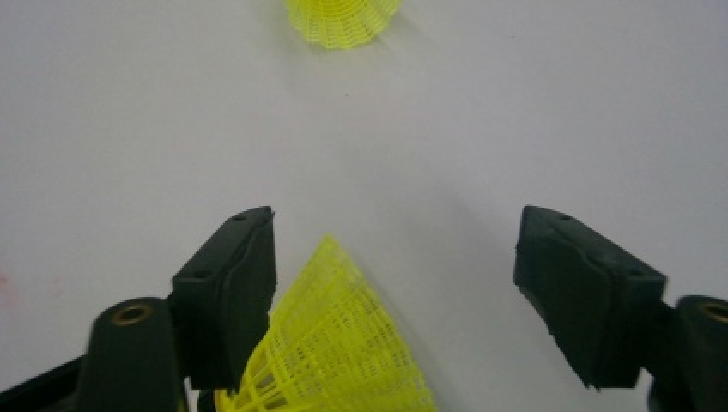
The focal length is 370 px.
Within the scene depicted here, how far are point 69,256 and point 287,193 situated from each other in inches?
3.69

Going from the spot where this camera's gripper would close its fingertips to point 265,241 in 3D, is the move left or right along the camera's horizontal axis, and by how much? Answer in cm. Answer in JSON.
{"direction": "left", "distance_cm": 3.2}

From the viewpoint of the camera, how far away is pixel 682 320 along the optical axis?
5.9 centimetres

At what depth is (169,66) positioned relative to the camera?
203 mm

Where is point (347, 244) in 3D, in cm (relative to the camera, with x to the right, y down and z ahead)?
(-0.7, 1.7, 16.5)

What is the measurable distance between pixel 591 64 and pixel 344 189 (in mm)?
176

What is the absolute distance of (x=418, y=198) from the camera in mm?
178

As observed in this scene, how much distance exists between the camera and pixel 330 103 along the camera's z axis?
0.20 m

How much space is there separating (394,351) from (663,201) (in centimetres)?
15.9

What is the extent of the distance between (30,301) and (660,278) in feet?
0.66

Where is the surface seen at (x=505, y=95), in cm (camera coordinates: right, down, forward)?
(8.1, -6.3, 21.1)

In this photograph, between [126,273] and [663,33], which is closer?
[126,273]

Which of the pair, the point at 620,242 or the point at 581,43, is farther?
the point at 581,43

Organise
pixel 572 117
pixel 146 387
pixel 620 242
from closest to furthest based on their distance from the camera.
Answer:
pixel 146 387 < pixel 620 242 < pixel 572 117

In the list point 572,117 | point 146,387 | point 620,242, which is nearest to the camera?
point 146,387

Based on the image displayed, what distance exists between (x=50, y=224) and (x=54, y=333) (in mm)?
48

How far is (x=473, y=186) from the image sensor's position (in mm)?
183

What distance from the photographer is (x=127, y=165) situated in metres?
0.17

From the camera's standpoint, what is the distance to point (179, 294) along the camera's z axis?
2.58 inches

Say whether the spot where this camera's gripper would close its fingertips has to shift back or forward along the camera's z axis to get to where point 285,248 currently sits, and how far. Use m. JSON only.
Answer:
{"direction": "forward", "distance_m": 0.050}

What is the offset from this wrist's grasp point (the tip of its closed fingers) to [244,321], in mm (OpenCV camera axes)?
(-33, 17, -37)

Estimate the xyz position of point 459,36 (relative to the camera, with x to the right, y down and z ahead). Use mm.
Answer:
(59, -104, 229)

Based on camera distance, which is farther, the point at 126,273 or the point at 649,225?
the point at 649,225

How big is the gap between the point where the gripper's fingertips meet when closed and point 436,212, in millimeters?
68

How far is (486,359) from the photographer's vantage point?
0.485 ft

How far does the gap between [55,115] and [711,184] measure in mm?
338

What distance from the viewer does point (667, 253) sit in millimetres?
175
